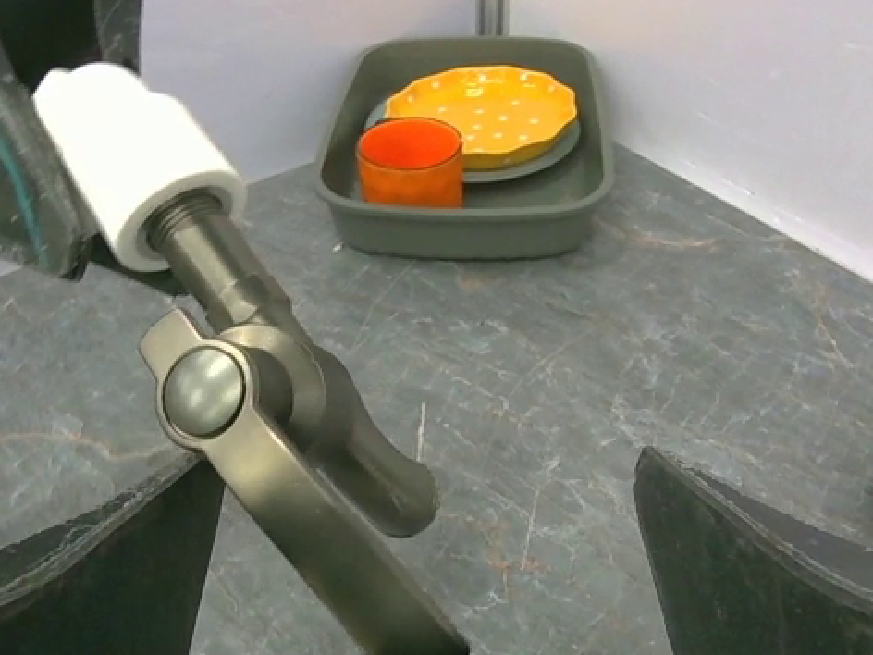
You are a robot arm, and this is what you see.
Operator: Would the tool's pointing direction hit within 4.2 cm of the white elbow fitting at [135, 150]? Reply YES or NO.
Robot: NO
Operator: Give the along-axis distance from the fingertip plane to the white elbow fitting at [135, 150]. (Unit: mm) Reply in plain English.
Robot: Looking down the gripper's axis, the fingertips are behind the white elbow fitting at [135, 150] by 74 mm.
